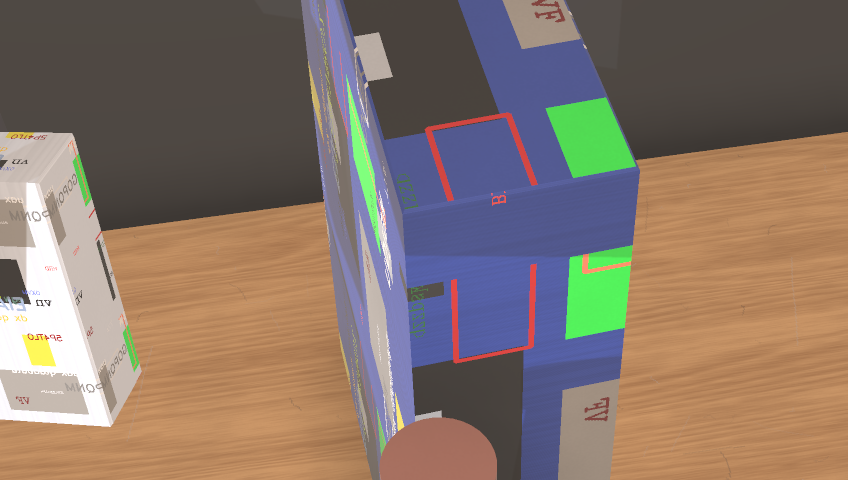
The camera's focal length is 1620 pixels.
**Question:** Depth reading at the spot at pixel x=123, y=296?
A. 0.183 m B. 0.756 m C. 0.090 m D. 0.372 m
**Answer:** B

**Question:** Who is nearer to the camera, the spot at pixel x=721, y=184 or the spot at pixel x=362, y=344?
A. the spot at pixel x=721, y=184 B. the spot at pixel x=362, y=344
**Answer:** B

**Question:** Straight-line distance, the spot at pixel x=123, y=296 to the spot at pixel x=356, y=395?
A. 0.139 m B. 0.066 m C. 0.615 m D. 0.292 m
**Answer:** A

